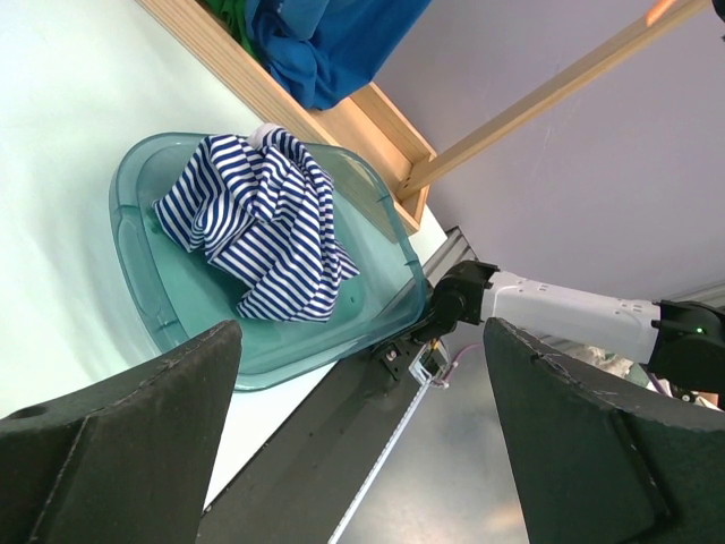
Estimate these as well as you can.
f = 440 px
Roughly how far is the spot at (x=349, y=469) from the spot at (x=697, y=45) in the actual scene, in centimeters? roughly 74.5 centimeters
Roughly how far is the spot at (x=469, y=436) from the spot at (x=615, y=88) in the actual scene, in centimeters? roughly 59.2 centimeters
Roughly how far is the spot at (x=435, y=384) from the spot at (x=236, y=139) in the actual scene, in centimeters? roughly 44.9 centimeters
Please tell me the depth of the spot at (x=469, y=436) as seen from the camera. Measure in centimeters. roughly 68.7 centimeters
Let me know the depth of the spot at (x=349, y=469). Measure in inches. roughly 19.9 inches
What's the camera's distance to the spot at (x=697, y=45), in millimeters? roughly 624 millimeters
